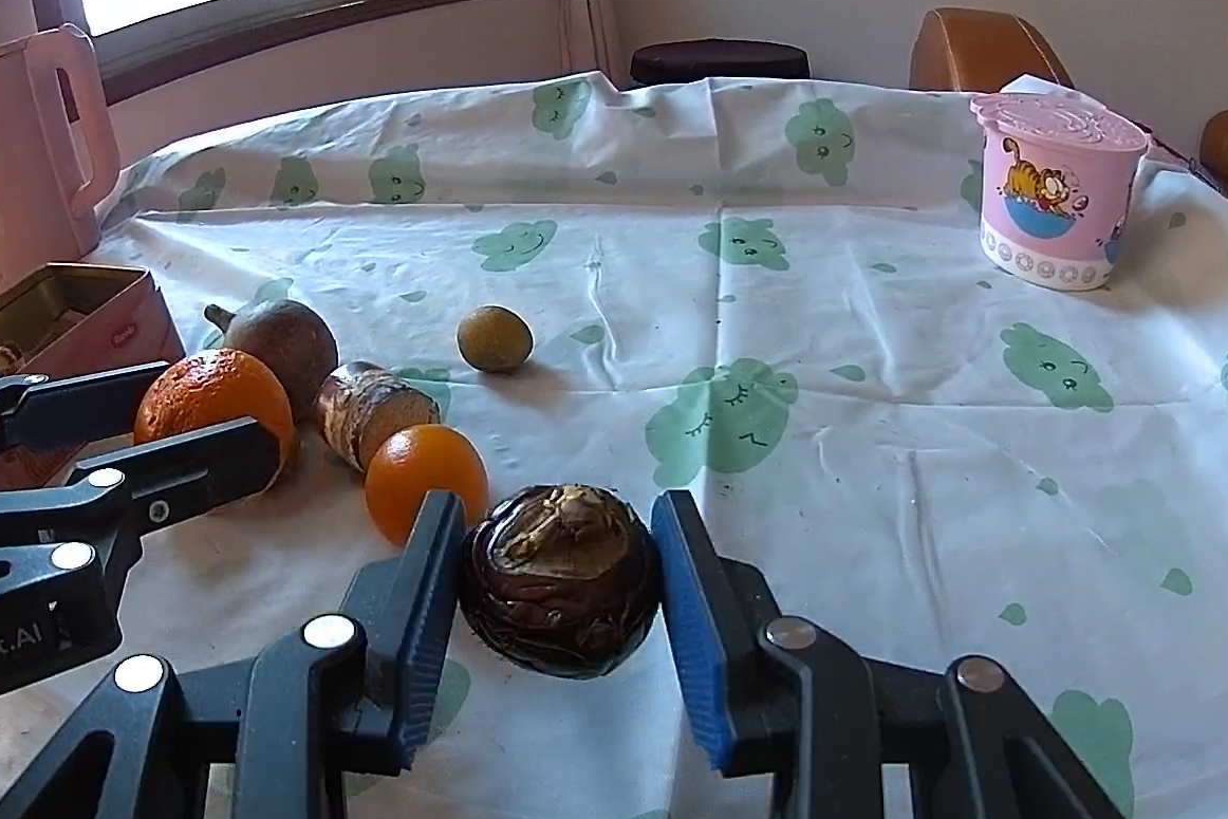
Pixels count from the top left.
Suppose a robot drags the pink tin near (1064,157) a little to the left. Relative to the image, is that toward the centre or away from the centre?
toward the centre
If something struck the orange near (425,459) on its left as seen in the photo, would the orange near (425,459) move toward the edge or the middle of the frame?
the middle
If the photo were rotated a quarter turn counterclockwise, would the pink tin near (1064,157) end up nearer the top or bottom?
top
